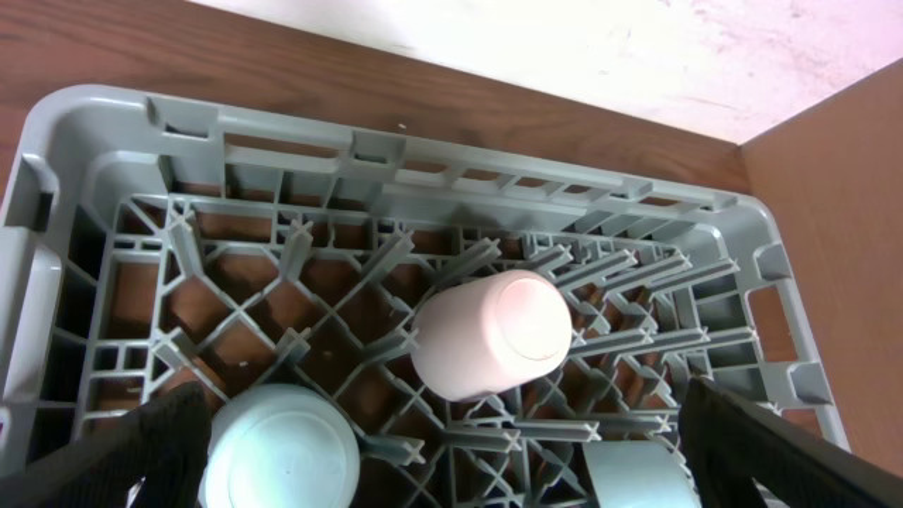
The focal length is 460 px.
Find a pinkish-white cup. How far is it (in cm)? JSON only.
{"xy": [493, 332], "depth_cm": 23.0}
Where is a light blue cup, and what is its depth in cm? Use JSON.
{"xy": [282, 452], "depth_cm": 17.6}
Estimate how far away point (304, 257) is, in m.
0.248
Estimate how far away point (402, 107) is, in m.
0.389
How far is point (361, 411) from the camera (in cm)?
29.3
